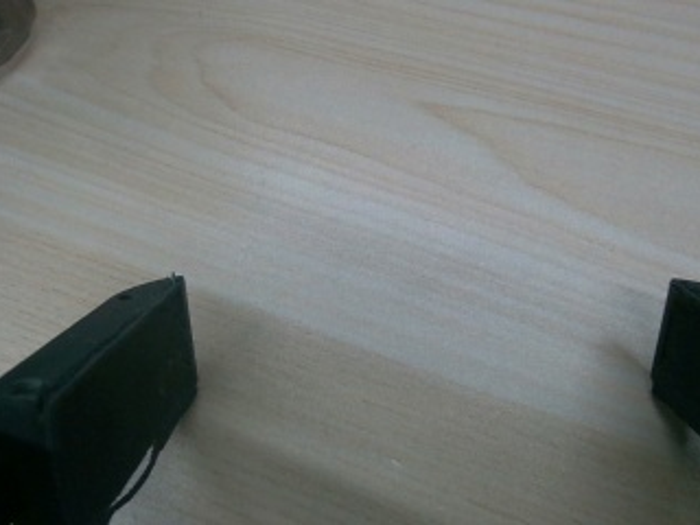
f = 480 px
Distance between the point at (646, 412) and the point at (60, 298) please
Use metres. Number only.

0.127

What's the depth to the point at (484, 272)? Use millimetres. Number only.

106

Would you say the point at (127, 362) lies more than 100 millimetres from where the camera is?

no

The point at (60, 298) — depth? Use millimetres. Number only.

110

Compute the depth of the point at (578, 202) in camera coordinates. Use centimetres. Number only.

11.3

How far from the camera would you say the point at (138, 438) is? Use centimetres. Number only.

6.9

